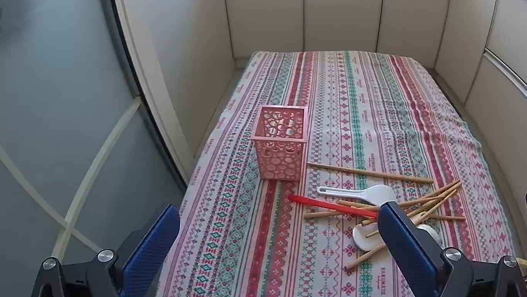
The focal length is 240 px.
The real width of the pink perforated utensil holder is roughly 72 mm.
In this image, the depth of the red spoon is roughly 368 mm.
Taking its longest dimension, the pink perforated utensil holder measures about 120 mm.
